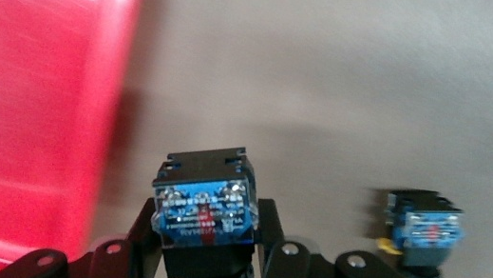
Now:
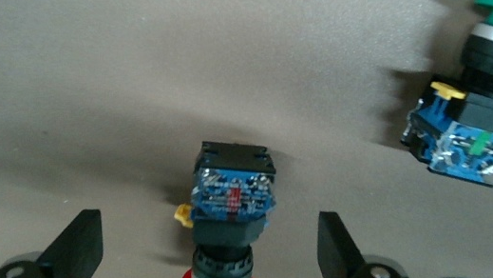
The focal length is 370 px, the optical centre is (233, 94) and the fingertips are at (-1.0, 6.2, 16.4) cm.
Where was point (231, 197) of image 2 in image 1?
[433, 231]
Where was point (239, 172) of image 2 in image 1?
[437, 213]
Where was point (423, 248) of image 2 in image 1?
out of view
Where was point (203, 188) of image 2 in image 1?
[412, 227]
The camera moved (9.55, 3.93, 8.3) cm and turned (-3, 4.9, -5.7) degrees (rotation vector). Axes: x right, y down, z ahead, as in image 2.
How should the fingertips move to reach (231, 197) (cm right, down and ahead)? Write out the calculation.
In image 1: (433, 231)
Lens distortion: small
Without the rotation = (433, 231) rotated by (3, -4.9, 5.7) degrees = (378, 221)
Parallax in x = 378 - 231 = 147 px
Pixels from centre = 378 - 233 = 145 px
Depth = (focal length · move right - pixels from centre · move ahead) / parallax = (370 · 9.55 - 145 · 8.3) / 147 = (3533.5 - 1203.5) / 147 = 2330 / 147 = 15.9 cm
Right of the camera = (x - centre x) · depth / focal length = (231 - 233) · 15.9 / 370 = -0.1 cm
Down from the camera = (y - centre y) · depth / focal length = (197 - 94) · 15.9 / 370 = 4.4 cm
Offset = (right, down, depth) - fingertips = (-0.1, 4.4, 15.9) - (-1.0, 6.2, 16.4) = (0.9, -1.8, -0.5) cm
Between the fingers? maybe
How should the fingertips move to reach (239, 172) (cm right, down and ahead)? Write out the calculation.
In image 1: (437, 213)
Lens distortion: small
Without the rotation = (437, 213) rotated by (3, -4.9, 5.7) degrees = (384, 205)
Parallax in x = 384 - 239 = 145 px
Pixels from centre = 384 - 233 = 151 px
Depth = (focal length · move right - pixels from centre · move ahead) / parallax = (370 · 9.55 - 151 · 8.3) / 145 = (3533.5 - 1253.3) / 145 = 2280.2 / 145 = 15.7 cm
Right of the camera = (x - centre x) · depth / focal length = (239 - 233) · 15.7 / 370 = 0.3 cm
Down from the camera = (y - centre y) · depth / focal length = (172 - 94) · 15.7 / 370 = 3.3 cm
Offset = (right, down, depth) - fingertips = (0.3, 3.3, 15.7) - (-1.0, 6.2, 16.4) = (1.3, -2.9, -0.7) cm
Between the fingers? no
